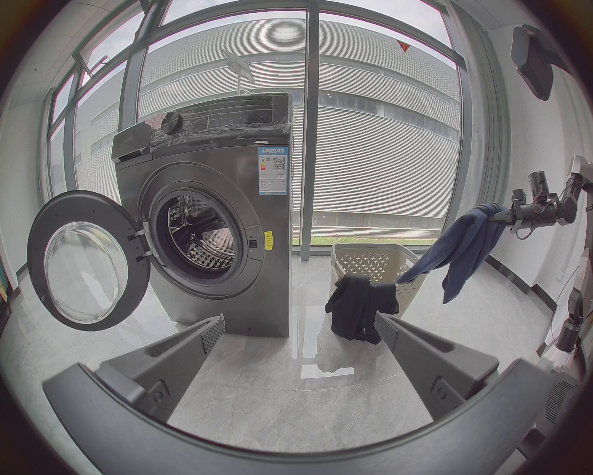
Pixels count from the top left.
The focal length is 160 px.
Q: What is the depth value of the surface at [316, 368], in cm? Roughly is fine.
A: Approx. 51 cm
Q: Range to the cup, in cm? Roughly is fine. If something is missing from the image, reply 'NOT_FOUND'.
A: NOT_FOUND
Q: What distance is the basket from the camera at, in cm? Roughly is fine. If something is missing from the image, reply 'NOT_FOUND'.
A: Approx. 74 cm
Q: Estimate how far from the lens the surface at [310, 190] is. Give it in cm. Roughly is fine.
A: Approx. 99 cm
